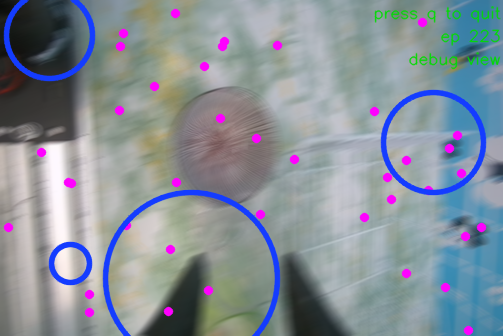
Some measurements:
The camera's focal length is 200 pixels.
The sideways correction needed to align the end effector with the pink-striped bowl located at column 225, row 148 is 0.02 meters left.
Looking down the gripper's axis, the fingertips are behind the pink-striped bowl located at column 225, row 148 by 0.17 meters.
